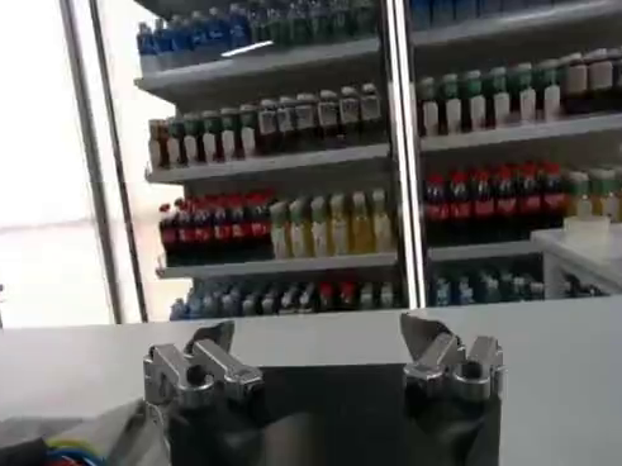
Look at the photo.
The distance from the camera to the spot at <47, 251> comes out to 241 cm.
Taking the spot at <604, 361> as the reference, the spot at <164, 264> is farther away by 115 cm.
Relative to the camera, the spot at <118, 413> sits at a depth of 42 cm.
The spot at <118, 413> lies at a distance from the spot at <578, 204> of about 137 cm.
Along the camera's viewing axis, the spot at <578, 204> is 129 cm out.
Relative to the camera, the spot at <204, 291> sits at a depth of 175 cm.
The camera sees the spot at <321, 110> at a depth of 143 cm.
